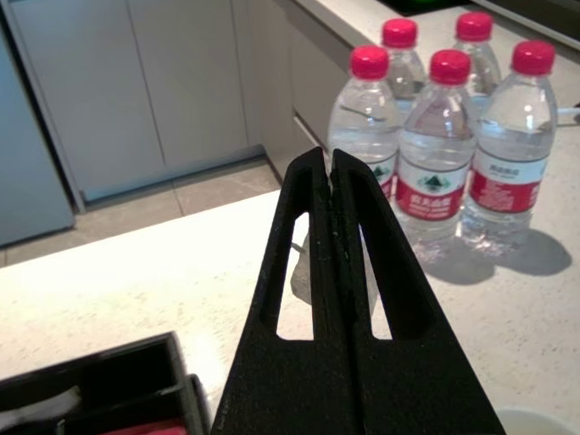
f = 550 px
For the log: distance between the point at <118, 158> and the point at <512, 99>? Measure in m. A rough figure will do. Format: JSON
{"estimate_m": 1.5}
Check whether the distance from the camera to the point at <512, 99> is below 0.2 m. Format: JSON
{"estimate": false}
Tell me: the point at <415, 426> or the point at <118, 158>, which is nearer the camera? Format: JSON
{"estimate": "point at <415, 426>"}
Give the depth of the point at <307, 27> relative to the camera. Measure in m. A rough figure will do. Format: JSON
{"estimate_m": 1.2}
The point at <301, 98> — depth? Measure in m. A rough figure will do. Format: JSON
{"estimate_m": 1.4}
what depth is the point at <34, 201> at
Measure in m. A rough figure will do. Format: JSON
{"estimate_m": 1.7}
